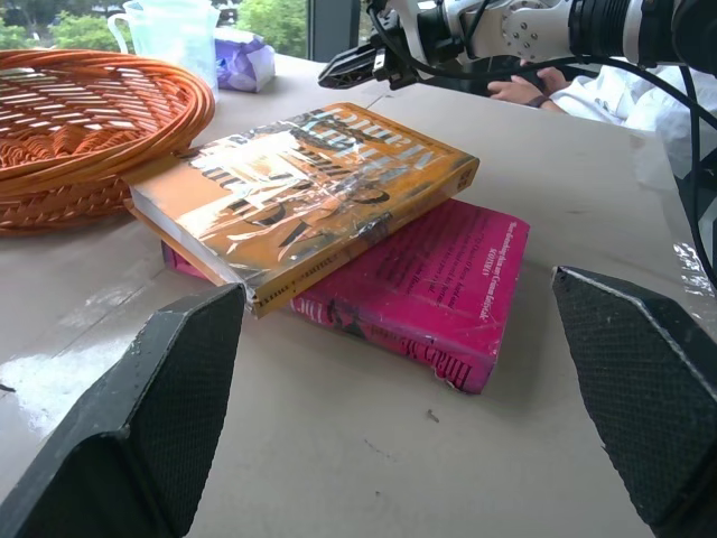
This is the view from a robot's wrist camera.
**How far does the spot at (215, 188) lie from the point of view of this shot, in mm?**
280 millimeters

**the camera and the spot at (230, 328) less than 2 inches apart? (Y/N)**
N

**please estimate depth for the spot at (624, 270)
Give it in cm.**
34.1 centimeters

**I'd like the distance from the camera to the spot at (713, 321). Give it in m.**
0.298 meters

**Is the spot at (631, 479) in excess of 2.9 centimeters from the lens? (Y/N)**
Y

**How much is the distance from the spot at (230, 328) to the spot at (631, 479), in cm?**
7.7 centimeters

